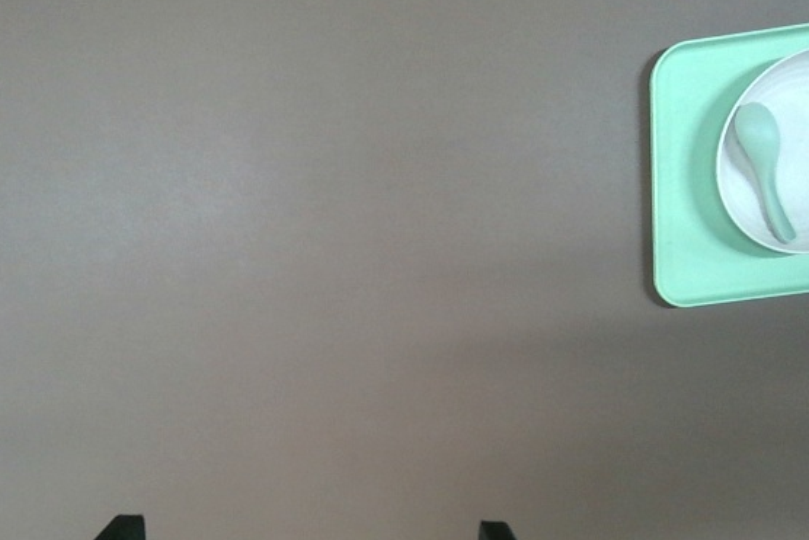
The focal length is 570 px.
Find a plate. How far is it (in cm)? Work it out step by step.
Location: (748, 203)
Endpoints: (762, 73), (762, 245)
Span in pixels = 245 − 73 = 172 px
True span ≈ 16.8 cm
Depth = focal length × true span / span in pixels = 570 × 16.8 / 172 = 55.7 cm
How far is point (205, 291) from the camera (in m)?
0.616
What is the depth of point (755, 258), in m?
0.595
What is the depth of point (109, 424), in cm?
64.7
